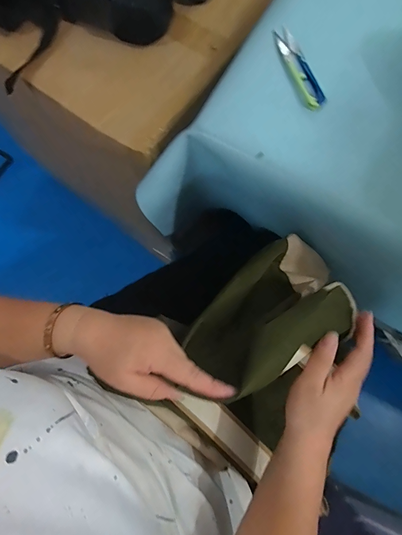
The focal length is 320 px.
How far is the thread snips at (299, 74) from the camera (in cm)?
39.4
